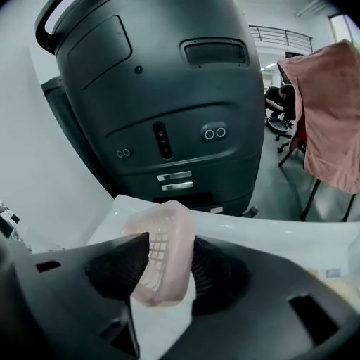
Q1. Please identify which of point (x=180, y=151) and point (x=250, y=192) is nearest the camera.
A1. point (x=180, y=151)

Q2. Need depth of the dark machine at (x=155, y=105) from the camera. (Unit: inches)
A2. 7.1 inches

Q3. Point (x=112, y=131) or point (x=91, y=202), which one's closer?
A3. point (x=112, y=131)

